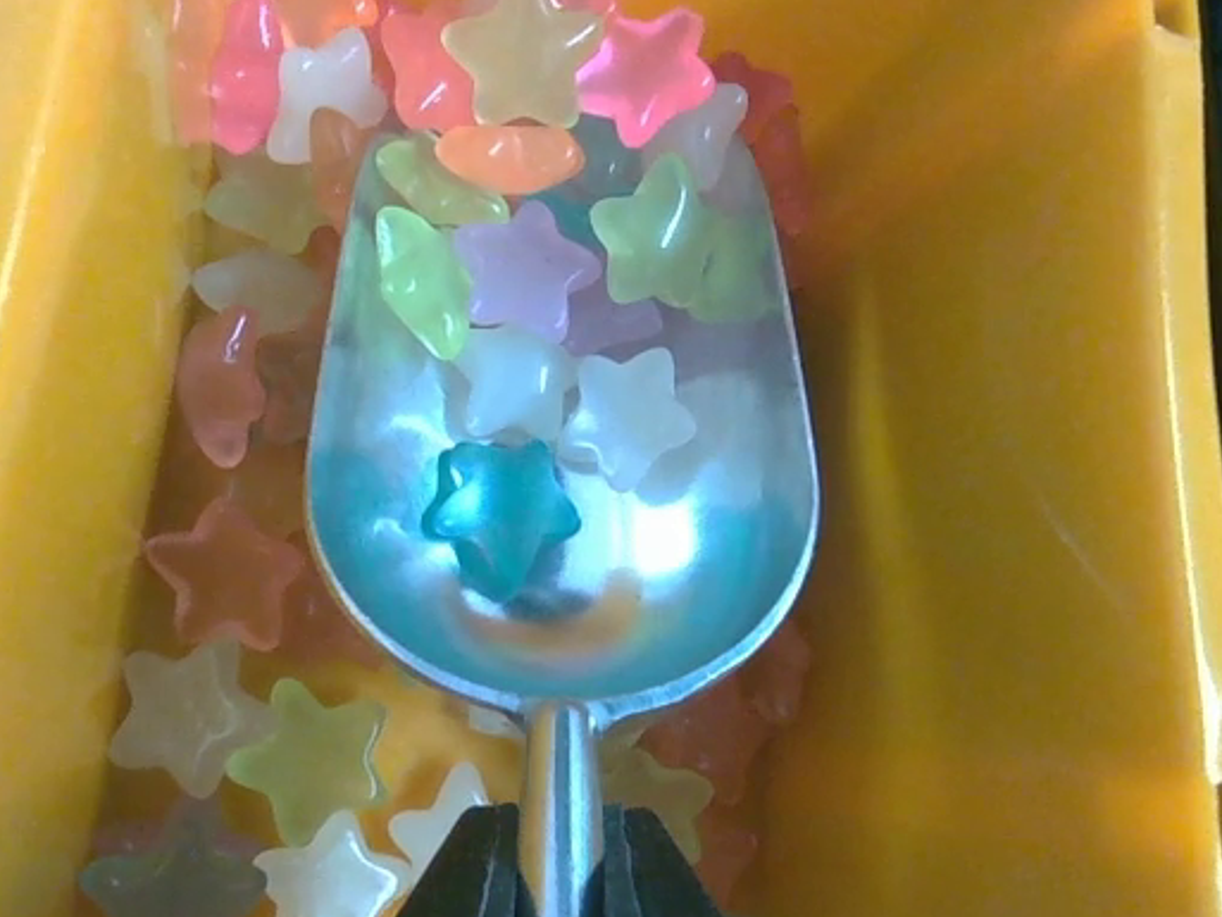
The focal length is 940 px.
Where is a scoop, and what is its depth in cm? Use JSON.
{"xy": [684, 570], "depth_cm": 11.1}
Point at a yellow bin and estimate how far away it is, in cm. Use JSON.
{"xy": [1018, 896], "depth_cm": 9.6}
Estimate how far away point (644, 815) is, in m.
0.088
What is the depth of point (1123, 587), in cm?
9.1
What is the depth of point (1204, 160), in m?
0.101
